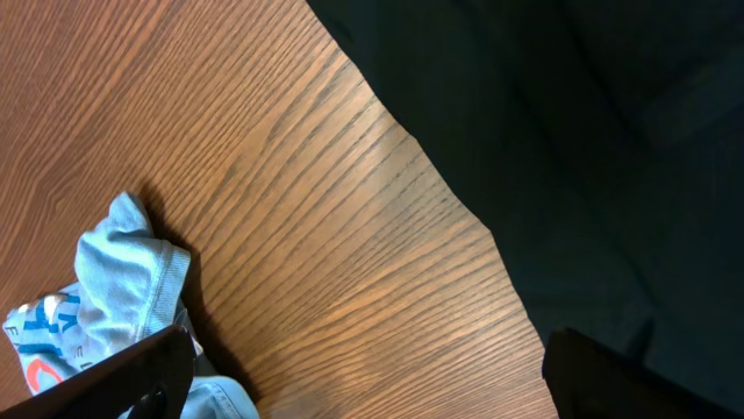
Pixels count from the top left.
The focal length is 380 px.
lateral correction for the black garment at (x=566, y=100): right
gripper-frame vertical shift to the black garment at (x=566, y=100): 45 mm up
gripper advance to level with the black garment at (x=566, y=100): 104 mm
